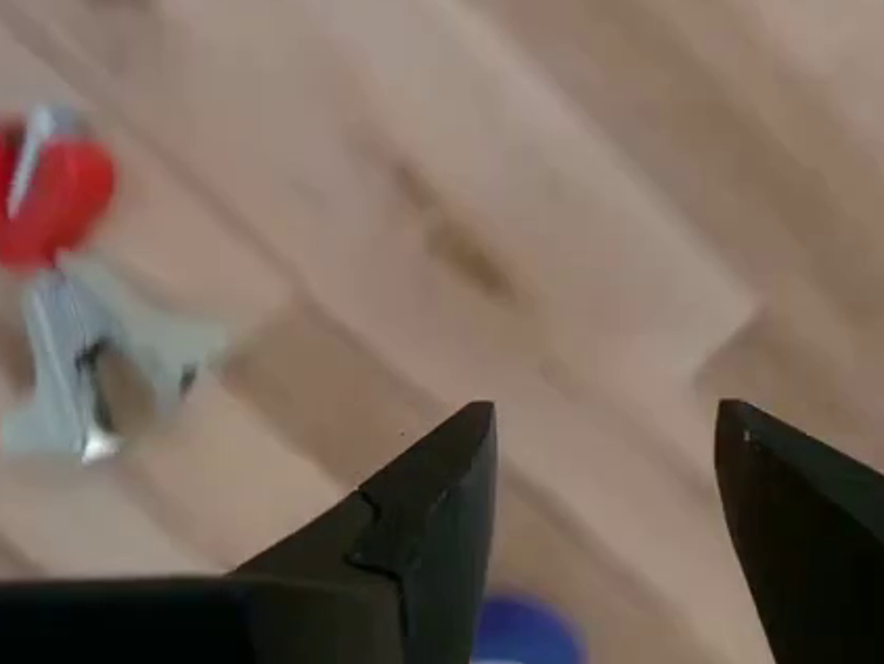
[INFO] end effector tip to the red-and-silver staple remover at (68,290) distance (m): 0.179
